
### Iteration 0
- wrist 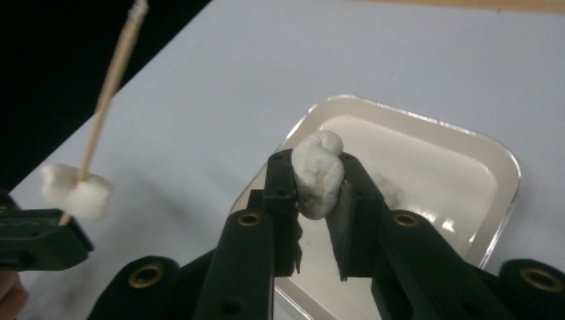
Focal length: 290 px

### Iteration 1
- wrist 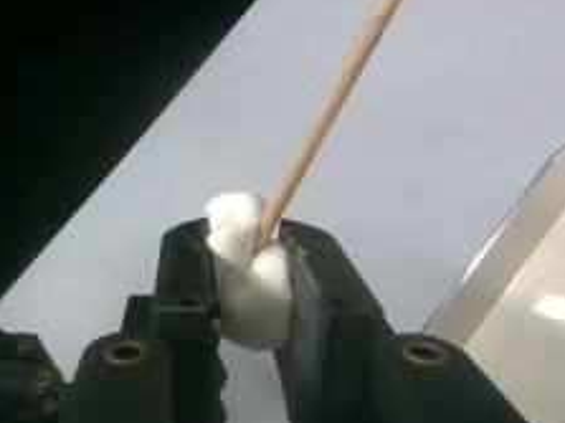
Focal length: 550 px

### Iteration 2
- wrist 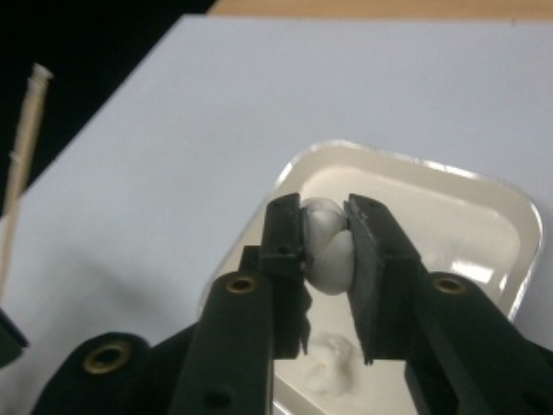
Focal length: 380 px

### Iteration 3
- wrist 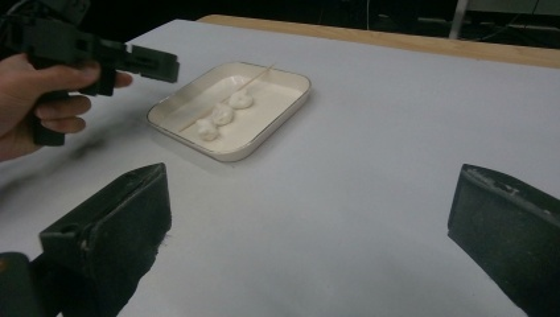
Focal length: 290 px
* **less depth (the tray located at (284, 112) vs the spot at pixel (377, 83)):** the tray located at (284, 112)
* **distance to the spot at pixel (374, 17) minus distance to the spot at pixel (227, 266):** 157.6 centimeters
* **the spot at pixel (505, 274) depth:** 7.0 centimeters
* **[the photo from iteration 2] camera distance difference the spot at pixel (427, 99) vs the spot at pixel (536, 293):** 8.6 centimeters
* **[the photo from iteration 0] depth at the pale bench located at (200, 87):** 35.3 centimeters
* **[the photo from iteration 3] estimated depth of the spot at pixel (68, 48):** 23.4 centimeters
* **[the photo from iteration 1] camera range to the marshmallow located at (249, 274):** 9.8 centimeters
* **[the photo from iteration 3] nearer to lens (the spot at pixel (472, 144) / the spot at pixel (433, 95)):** the spot at pixel (472, 144)
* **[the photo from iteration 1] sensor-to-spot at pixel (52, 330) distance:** 36.0 centimeters
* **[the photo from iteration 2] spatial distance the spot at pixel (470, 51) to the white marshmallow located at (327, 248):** 24.4 centimeters
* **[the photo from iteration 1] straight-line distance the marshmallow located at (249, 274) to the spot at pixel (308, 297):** 1.5 centimeters
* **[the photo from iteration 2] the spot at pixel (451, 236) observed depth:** 20.0 centimeters
